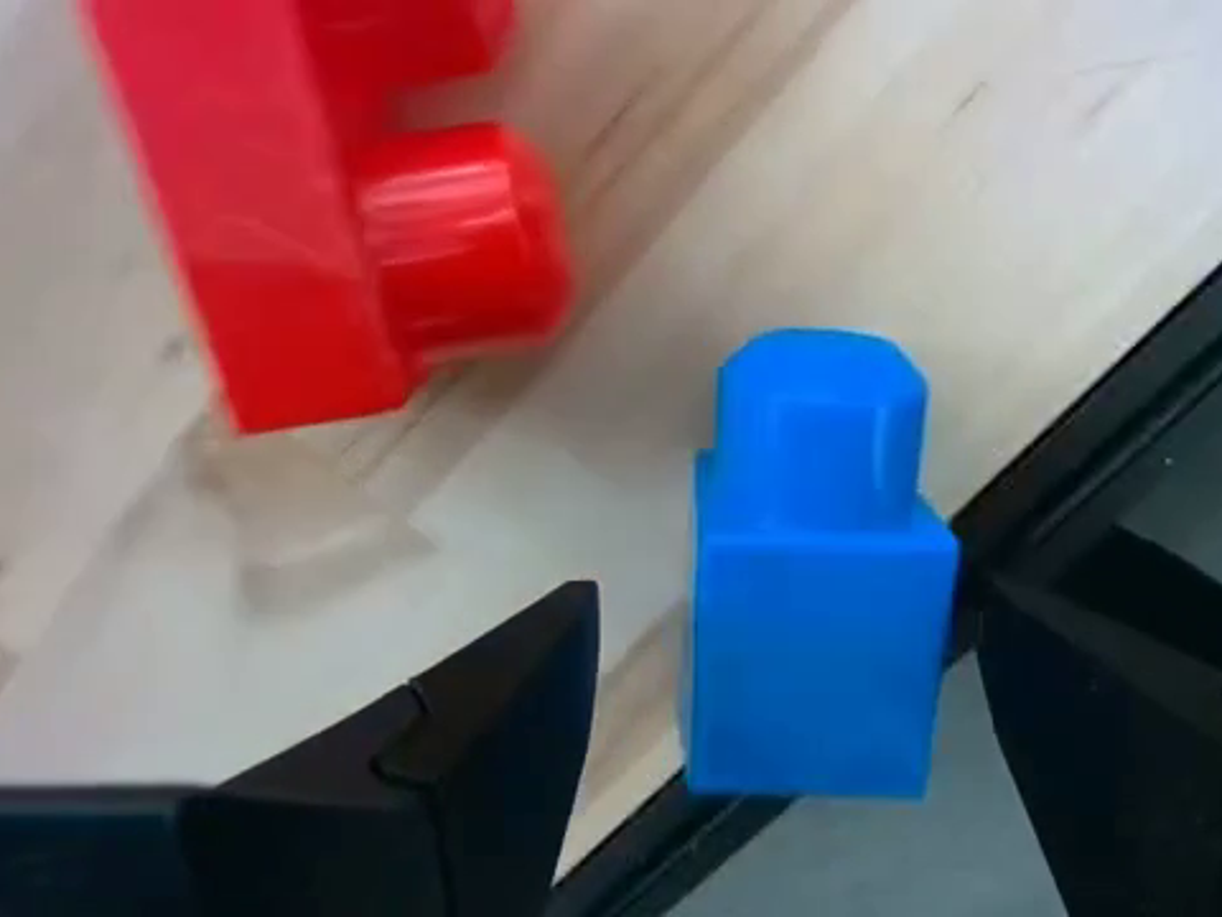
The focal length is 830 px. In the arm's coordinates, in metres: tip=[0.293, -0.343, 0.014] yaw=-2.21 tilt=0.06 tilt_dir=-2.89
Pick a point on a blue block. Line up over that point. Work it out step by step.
Blue block: at (823, 599)
Spot straight below the gripper: (791, 610)
Offset right in the picture ≈ 0.002 m
Offset up in the picture ≈ 0.007 m
Picture right, in the arm's axes = (cos(yaw), sin(yaw)) = (cos(-2.21), sin(-2.21)) = (-0.597, -0.803)
Picture up, in the arm's axes = (-sin(yaw), cos(yaw)) = (0.803, -0.597)
Move = offset right × picture right + offset up × picture up = 0.002 × (-0.597, -0.803) + 0.007 × (0.803, -0.597) = (0.004, -0.006) m
New position = tip + move = (0.293, -0.343) + (0.004, -0.006) = (0.297, -0.349) m
Length of the move = √(0.004² + (-0.006)²) = 0.007 m
Lined up to begin with (within 0.02 m)? 0.007 < 0.02, so yes
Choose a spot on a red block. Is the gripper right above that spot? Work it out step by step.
Red block: at (311, 207)
Spot straight below the gripper: (791, 610)
Offset right in the picture ≈ -0.051 m
Offset up in the picture ≈ 0.052 m
Picture right, in the arm's axes = (cos(yaw), sin(yaw)) = (cos(-2.21), sin(-2.21)) = (-0.597, -0.803)
Picture up, in the arm's axes = (-sin(yaw), cos(yaw)) = (0.803, -0.597)
Move = offset right × picture right + offset up × picture up = -0.051 × (-0.597, -0.803) + 0.052 × (0.803, -0.597) = (0.072, 0.010) m
New position = tip + move = (0.293, -0.343) + (0.072, 0.010) = (0.365, -0.333) m
Length of the move = √(0.072² + 0.010²) = 0.073 m
Lined up (within 0.02 m)? 0.073 ≥ 0.02, so no
